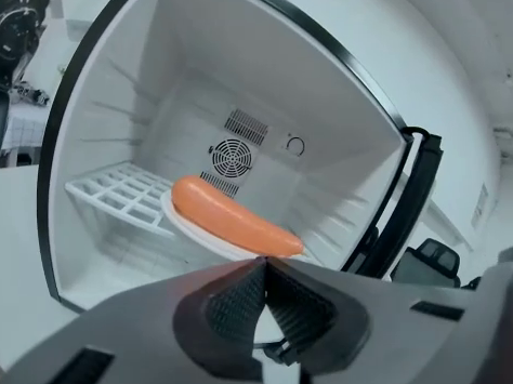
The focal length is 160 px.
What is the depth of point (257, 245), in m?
0.175
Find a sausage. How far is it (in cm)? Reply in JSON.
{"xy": [200, 202], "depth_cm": 17.0}
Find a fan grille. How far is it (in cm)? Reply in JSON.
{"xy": [232, 157], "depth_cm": 33.5}
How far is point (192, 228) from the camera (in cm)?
15.8
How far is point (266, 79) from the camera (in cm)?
22.9
